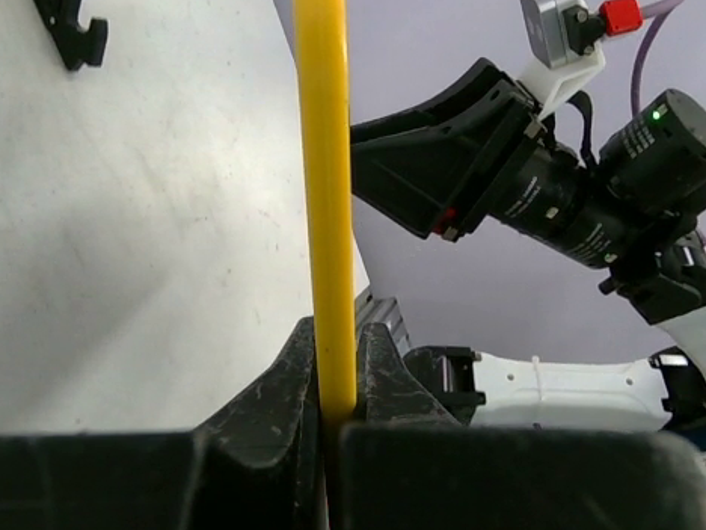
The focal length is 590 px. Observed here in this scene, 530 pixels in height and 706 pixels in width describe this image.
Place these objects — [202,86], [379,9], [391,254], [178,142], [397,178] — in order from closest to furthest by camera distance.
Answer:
1. [397,178]
2. [178,142]
3. [202,86]
4. [379,9]
5. [391,254]

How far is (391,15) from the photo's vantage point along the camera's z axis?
789mm

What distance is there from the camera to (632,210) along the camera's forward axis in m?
0.371

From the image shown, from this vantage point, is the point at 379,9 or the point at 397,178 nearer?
the point at 397,178

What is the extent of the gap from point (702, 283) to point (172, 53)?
1.516ft

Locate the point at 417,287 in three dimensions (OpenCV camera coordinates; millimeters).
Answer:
(96, 34, 883)

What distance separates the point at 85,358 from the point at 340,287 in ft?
1.025

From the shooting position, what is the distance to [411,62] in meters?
0.797

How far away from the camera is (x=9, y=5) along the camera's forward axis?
1.203ft

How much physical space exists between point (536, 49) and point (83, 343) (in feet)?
1.041

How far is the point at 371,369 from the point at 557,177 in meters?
0.286

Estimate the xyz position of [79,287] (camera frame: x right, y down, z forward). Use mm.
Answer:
(-164, 14, 360)

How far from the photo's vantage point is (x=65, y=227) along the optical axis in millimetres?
363

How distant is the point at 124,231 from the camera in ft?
1.338

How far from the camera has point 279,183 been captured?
25.79 inches

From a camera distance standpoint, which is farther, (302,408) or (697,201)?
(697,201)

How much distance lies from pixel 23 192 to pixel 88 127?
81 mm

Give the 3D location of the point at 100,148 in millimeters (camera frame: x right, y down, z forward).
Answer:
(-172, -79, 409)

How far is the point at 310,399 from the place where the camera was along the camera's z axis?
3.69 inches

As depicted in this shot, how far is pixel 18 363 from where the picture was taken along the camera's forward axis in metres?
0.310

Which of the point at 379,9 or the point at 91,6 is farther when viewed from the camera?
the point at 379,9

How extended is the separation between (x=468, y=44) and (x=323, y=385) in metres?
0.764

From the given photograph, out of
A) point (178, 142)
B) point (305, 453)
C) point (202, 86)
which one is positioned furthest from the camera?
point (202, 86)
